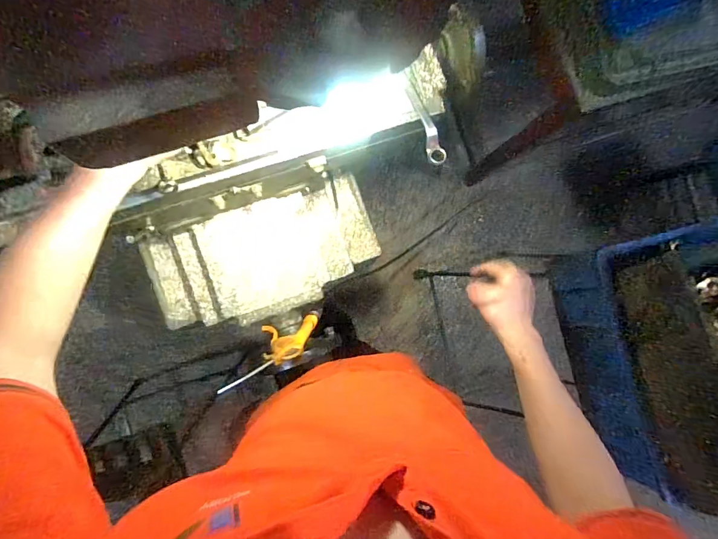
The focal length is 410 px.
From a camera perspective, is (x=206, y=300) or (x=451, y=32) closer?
(x=451, y=32)

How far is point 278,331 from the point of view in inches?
28.34

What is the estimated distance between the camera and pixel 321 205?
75.9cm

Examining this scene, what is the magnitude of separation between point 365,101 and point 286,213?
24.6cm

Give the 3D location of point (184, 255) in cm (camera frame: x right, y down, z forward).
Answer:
(-30.9, -2.4, 72.6)

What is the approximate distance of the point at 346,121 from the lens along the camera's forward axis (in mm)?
579

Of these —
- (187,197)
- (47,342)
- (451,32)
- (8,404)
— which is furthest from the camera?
(451,32)

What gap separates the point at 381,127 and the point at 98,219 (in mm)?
373

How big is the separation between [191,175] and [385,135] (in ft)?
0.896

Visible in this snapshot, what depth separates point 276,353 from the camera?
2.115ft

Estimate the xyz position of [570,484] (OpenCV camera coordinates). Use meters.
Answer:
(0.226, 0.230, 0.438)

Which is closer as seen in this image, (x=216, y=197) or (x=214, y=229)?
(x=216, y=197)

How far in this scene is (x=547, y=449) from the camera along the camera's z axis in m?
0.466

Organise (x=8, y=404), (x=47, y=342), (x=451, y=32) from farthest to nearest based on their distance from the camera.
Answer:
(x=451, y=32) > (x=47, y=342) > (x=8, y=404)

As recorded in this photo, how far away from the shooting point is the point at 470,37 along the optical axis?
24.72 inches

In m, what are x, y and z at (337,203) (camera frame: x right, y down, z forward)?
(-0.042, -0.128, 0.795)

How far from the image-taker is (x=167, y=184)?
50.9 cm

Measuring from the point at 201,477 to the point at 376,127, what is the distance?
18.75 inches

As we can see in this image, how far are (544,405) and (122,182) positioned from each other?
0.518 m

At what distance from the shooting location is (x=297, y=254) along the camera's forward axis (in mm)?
732

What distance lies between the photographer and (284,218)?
0.728 metres

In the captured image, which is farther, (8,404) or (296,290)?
(296,290)

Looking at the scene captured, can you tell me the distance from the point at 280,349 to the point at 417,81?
0.452m
